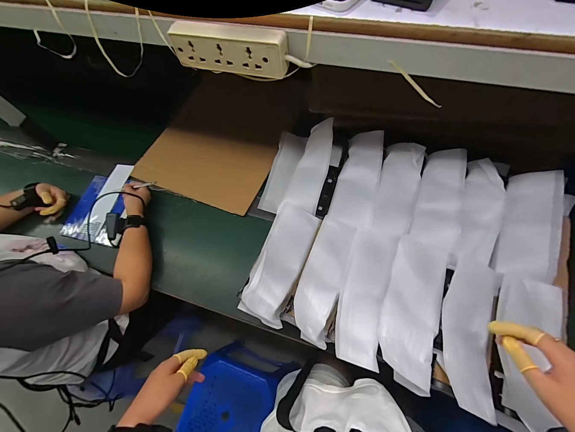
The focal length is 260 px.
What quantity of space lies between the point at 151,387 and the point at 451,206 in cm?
63.0

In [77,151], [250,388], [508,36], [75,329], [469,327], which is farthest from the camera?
[77,151]

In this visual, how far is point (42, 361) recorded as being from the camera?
0.626 meters

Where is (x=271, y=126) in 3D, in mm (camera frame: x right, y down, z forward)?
(-56, -314, 913)

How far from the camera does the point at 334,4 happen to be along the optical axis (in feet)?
1.058

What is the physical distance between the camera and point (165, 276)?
0.698 metres

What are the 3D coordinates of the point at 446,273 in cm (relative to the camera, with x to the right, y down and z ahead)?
(30.9, 11.2, 50.7)

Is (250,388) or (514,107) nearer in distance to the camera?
(514,107)

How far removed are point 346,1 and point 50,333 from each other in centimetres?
89.4

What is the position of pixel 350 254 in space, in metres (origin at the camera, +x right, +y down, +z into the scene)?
(0.129, 0.079, 0.530)

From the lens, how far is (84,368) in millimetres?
702

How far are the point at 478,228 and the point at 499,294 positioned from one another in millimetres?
126

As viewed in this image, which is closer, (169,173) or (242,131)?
(169,173)

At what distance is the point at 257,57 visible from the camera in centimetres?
36.0

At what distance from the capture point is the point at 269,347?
4.411 ft

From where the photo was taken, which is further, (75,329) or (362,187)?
(75,329)

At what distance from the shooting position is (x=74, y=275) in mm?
666

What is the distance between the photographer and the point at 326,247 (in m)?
0.539

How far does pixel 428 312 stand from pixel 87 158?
116.2 centimetres

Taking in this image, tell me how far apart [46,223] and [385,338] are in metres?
1.011

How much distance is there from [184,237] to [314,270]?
0.425 meters

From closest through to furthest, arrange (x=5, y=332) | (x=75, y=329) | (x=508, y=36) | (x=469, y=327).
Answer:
1. (x=508, y=36)
2. (x=469, y=327)
3. (x=5, y=332)
4. (x=75, y=329)

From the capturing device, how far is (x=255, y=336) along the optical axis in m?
1.382
